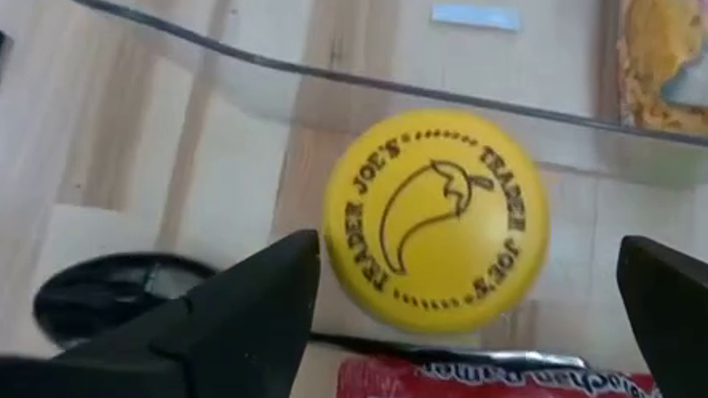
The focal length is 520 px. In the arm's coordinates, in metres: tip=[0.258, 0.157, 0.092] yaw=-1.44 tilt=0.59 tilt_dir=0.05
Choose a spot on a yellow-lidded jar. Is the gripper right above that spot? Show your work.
Yellow-lidded jar: at (435, 219)
Where the gripper would land: (473, 254)
Offset right in the image ≈ -0.008 m
Offset up in the image ≈ 0.006 m
Image right, in the arm's axes = (cos(yaw), sin(yaw)) = (cos(-1.44), sin(-1.44)) = (0.130, -0.991)
Image up, in the arm's axes = (-sin(yaw), cos(yaw)) = (0.991, 0.130)
Move = offset right × image right + offset up × image up = -0.008 × (0.130, -0.991) + 0.006 × (0.991, 0.130) = (0.005, 0.009) m
Goal = tip + move = (0.258, 0.157) + (0.005, 0.009) = (0.263, 0.166) m
Length of the move = √(0.005² + 0.009²) = 0.010 m
Lined up (within 0.02 m)? 0.010 < 0.02, so yes
